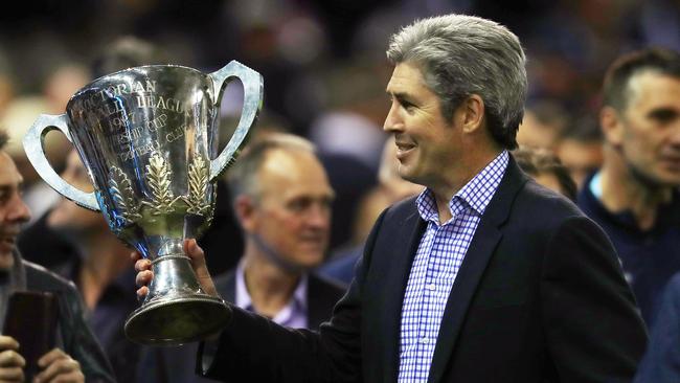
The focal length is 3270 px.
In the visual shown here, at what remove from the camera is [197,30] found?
32500 mm

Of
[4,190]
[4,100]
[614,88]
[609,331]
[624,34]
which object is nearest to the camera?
[609,331]

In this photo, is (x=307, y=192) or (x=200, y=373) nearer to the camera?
(x=200, y=373)

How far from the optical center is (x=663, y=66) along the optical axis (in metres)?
14.5

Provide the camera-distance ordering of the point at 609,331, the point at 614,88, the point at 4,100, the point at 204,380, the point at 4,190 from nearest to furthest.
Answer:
the point at 609,331 → the point at 4,190 → the point at 204,380 → the point at 614,88 → the point at 4,100

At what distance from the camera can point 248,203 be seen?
13969mm

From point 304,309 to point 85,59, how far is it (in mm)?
17875

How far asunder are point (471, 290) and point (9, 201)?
214 centimetres

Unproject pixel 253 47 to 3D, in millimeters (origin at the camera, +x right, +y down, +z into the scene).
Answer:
(-769, -1282, 29187)

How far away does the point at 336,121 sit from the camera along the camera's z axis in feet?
93.5

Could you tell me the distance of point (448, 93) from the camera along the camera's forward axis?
881cm

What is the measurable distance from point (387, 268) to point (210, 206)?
619 mm

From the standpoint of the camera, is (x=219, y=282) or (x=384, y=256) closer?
(x=384, y=256)

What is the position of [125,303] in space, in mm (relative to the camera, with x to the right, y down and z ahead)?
(-872, 456, 13289)

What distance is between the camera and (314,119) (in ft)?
98.2

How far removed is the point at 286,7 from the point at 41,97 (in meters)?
5.78

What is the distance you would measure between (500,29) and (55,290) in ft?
7.30

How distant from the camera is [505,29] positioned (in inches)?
351

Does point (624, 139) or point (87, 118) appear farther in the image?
point (624, 139)

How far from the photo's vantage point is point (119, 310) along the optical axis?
521 inches

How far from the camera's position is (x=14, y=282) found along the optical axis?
1027cm

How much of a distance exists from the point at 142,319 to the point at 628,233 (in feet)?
17.9

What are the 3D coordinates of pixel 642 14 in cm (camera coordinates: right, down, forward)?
(279, -163, 3017)
